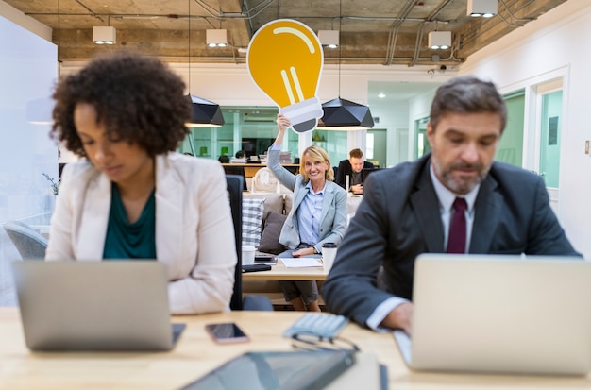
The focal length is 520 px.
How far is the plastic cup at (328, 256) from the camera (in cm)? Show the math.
Edge pixels: (326, 242), (326, 272)
Actual size ≈ 15.9 cm
Apparent size = 272 - 242 = 30 px
Distance from the camera = focal length × actual size / apparent size = 520 × 15.9 / 30 = 275.6 cm
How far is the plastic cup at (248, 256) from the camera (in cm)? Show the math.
Edge pixels: (248, 245), (248, 265)
Actual size ≈ 11.4 cm
Apparent size = 265 - 245 = 20 px
Distance from the camera = focal length × actual size / apparent size = 520 × 11.4 / 20 = 296.4 cm
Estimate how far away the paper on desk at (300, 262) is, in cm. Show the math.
Edge pixels: (282, 263), (320, 262)
Actual size ≈ 23.1 cm
Apparent size = √((320 - 282)² + (263 - 262)²) = 38 px
Distance from the camera = focal length × actual size / apparent size = 520 × 23.1 / 38 = 316.1 cm
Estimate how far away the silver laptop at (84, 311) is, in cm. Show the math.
Edge pixels: (18, 305), (168, 305)
Actual size ≈ 29.8 cm
Apparent size = 168 - 18 = 150 px
Distance from the camera = focal length × actual size / apparent size = 520 × 29.8 / 150 = 103.3 cm
